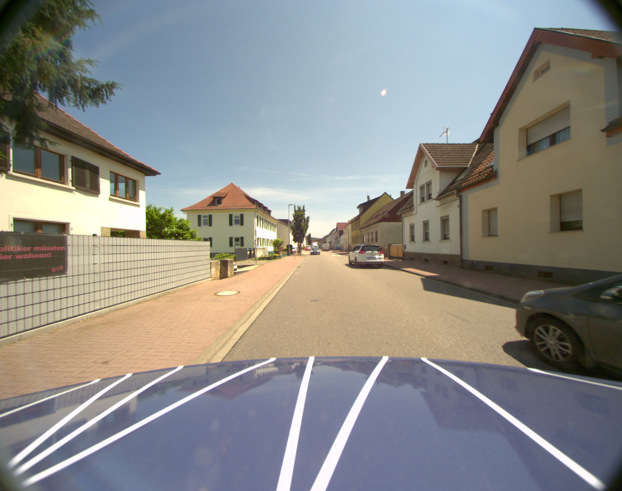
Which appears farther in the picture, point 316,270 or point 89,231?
point 316,270

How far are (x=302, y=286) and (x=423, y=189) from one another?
13.9m

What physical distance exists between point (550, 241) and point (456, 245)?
536cm

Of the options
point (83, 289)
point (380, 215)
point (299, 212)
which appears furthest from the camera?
point (299, 212)

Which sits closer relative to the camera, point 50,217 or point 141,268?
point 141,268

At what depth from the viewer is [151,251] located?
252 inches

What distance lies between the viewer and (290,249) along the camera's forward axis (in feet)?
114

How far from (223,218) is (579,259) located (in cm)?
3602

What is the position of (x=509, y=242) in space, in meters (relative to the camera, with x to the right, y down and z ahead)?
(8.42, -0.24, 9.32)

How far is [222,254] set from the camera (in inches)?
1109

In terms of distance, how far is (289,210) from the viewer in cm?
3470

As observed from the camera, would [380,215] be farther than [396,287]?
Yes

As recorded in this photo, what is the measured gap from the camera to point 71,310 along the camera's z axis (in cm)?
429

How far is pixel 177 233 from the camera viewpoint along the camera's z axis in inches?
624

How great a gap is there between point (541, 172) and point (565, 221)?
191cm

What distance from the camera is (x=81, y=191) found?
9121 mm

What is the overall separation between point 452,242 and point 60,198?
19080 millimetres

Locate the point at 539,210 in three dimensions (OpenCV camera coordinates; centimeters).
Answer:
(837, -137, 804)

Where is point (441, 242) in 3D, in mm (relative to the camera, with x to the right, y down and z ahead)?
(8640, -343, 14596)

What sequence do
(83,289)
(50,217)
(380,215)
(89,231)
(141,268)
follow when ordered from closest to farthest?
(83,289)
(141,268)
(50,217)
(89,231)
(380,215)

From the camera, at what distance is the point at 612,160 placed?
6065 mm

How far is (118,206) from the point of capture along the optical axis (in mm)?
10933

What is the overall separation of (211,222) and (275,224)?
17.7 m
